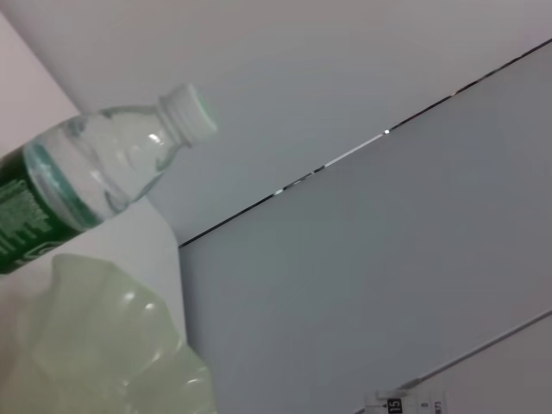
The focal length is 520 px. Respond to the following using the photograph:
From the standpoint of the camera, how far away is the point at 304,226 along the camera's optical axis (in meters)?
0.69

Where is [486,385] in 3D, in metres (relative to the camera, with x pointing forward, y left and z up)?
(0.417, -0.161, -0.140)

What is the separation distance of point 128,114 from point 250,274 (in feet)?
1.31

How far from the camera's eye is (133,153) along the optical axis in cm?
28.8

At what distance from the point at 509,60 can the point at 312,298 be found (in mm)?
466

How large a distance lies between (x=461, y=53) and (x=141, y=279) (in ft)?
1.74

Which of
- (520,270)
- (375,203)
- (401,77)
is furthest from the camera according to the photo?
(401,77)

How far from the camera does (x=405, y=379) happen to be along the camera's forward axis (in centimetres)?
45.2

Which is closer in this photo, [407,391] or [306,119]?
[407,391]

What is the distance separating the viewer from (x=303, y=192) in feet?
2.47

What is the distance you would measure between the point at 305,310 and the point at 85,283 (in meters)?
0.28

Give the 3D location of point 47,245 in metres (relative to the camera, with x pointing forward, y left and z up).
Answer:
(0.294, 0.131, -0.021)

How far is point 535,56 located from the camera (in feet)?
2.46

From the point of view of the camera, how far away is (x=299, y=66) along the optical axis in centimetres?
70.4

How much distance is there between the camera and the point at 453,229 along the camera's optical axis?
1.846ft

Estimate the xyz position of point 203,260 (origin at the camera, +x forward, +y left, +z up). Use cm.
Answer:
(74.0, 11.1, -7.3)

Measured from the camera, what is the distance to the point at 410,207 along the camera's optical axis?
0.62 meters

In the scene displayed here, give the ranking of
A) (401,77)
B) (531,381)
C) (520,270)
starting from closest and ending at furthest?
(531,381)
(520,270)
(401,77)

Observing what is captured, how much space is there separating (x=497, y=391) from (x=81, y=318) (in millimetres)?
316

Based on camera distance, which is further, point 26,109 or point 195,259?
point 195,259

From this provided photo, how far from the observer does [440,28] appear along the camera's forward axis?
28.24 inches

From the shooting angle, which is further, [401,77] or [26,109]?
[401,77]

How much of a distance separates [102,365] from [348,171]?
0.46 metres
